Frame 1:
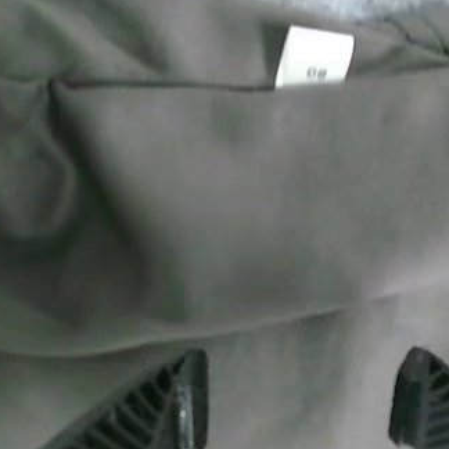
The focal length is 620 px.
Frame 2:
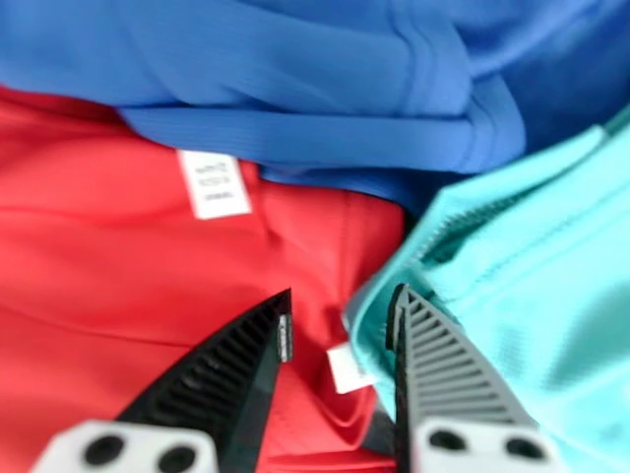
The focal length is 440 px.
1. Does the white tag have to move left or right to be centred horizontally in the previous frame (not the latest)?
left
